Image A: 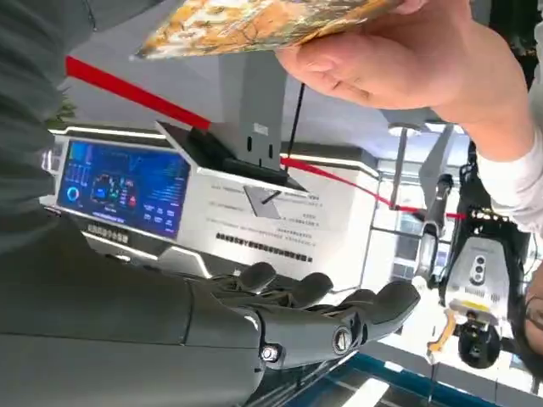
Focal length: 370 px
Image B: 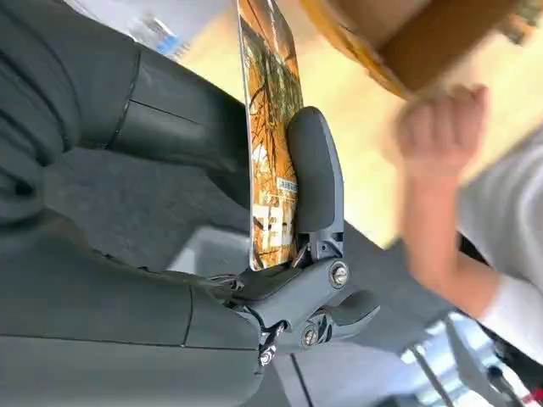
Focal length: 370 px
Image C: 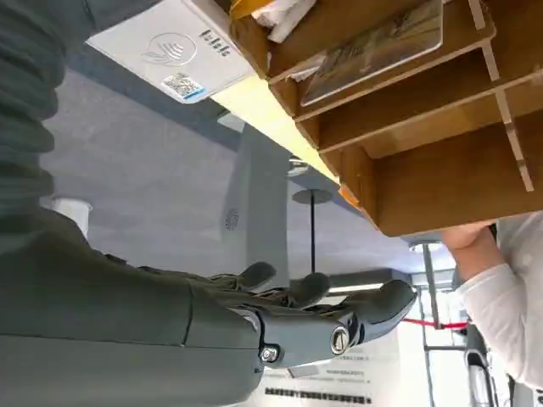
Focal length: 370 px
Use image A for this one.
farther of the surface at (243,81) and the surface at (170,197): The surface at (170,197)
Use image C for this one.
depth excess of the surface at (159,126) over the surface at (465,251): 1.01 metres
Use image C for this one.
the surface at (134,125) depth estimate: 1.72 metres
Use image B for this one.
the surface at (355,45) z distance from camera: 0.21 metres
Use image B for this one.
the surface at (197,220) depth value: 1.44 metres
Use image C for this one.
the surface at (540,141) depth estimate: 0.20 metres
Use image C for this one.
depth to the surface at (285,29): 0.18 metres
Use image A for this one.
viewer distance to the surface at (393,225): 4.96 metres
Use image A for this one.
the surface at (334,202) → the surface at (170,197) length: 2.89 metres
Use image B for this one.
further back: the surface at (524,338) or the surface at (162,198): The surface at (162,198)
